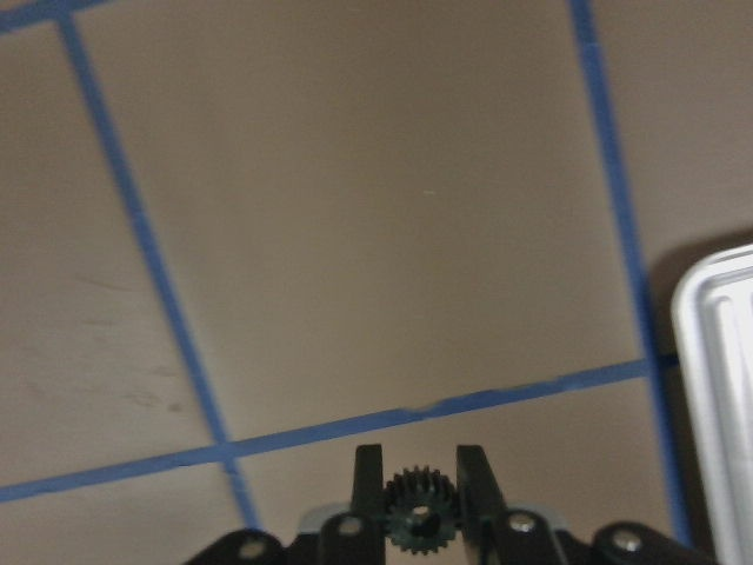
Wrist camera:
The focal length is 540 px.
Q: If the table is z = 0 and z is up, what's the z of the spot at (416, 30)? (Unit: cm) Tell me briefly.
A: Its height is 0.0 centimetres.
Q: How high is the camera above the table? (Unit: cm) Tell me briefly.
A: The camera is at 27.8 centimetres.
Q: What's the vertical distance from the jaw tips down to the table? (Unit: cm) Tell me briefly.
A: The tips are 13.6 centimetres up.
